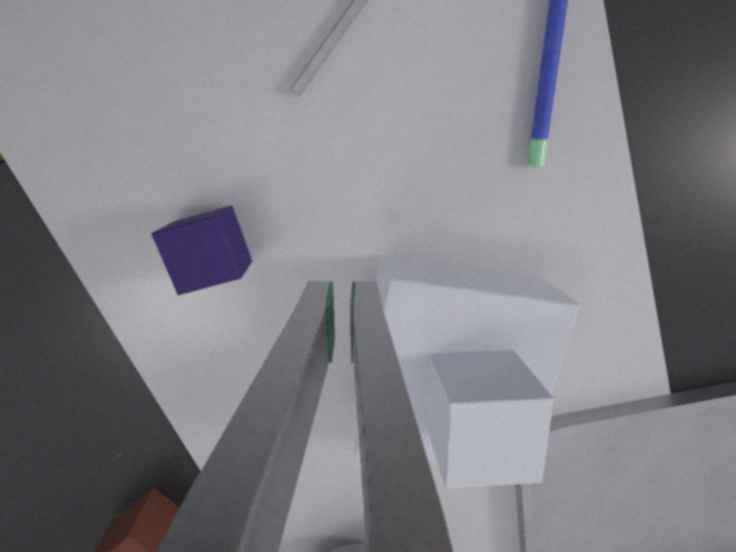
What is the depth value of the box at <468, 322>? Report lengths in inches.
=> 7.5 inches
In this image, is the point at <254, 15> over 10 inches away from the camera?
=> no
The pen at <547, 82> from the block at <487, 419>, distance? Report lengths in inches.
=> 5.7 inches
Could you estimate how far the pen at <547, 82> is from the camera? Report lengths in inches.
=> 7.5 inches
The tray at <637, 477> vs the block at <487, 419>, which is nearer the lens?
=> the block
